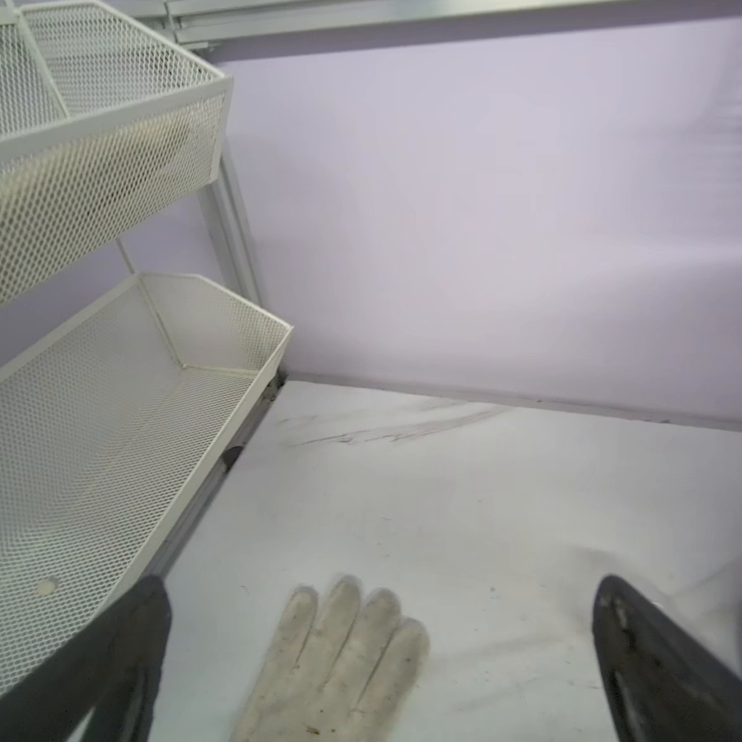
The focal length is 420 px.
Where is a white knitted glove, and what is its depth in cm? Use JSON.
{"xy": [336, 681], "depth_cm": 32.2}
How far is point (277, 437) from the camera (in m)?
0.524
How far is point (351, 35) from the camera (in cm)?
37.6
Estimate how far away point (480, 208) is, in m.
0.436
